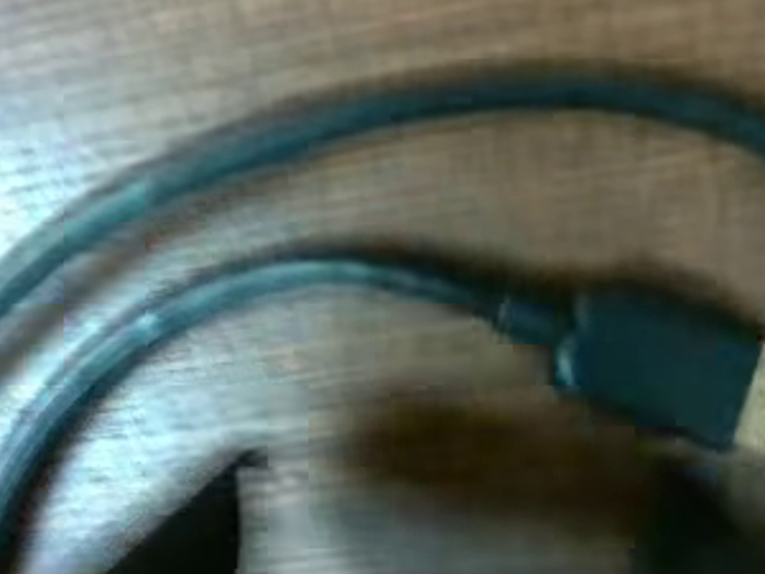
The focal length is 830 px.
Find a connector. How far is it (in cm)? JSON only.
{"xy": [684, 371], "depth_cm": 9.6}
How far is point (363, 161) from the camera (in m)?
0.11
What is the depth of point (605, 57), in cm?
10.3
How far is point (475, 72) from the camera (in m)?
0.10
